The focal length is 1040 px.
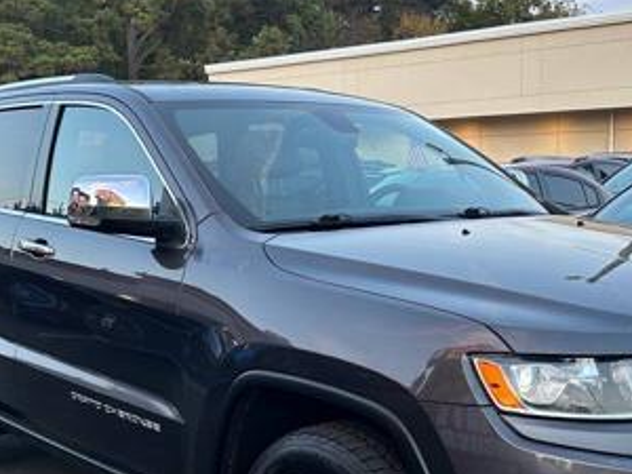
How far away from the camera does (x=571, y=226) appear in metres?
3.70

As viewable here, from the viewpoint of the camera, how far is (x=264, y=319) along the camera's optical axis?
299 centimetres

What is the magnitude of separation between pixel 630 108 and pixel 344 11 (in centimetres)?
4630

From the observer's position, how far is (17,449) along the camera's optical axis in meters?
5.63

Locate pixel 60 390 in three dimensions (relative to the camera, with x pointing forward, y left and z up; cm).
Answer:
(394, 97, -58)

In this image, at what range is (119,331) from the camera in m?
3.57

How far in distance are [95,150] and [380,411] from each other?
1.87 metres

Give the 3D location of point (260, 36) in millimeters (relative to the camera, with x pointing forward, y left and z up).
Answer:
(47464, 2464, 8906)

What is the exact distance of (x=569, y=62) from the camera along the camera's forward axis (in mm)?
28862

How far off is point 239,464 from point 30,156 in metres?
1.85

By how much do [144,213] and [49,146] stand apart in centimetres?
114

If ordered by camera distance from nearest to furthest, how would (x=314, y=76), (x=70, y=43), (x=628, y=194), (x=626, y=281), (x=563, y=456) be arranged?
(x=563, y=456), (x=626, y=281), (x=628, y=194), (x=314, y=76), (x=70, y=43)

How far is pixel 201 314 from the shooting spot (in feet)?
10.5

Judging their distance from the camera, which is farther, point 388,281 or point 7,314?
point 7,314

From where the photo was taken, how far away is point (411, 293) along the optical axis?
8.92 ft

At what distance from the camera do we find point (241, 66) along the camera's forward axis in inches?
1505

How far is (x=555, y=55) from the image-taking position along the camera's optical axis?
2915cm

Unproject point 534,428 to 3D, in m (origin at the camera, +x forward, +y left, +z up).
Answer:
(2.41, -0.52, -0.45)

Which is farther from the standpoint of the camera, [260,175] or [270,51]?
[270,51]

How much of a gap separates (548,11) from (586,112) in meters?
28.3

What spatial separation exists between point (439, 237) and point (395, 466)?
88 centimetres

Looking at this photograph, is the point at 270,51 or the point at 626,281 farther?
the point at 270,51

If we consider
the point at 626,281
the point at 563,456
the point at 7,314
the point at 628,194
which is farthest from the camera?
the point at 628,194
